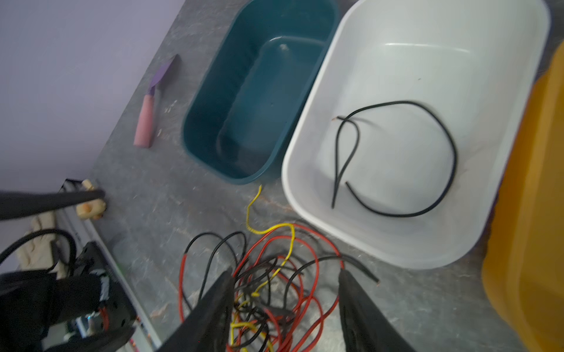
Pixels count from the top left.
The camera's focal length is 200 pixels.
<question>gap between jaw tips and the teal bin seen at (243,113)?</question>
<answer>28 cm away.</answer>
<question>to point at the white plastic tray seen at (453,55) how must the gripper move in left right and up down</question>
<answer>I'd say 19 cm to the right and 9 cm up.</answer>
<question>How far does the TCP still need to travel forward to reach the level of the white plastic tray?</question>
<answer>19 cm in the pointing direction.</answer>
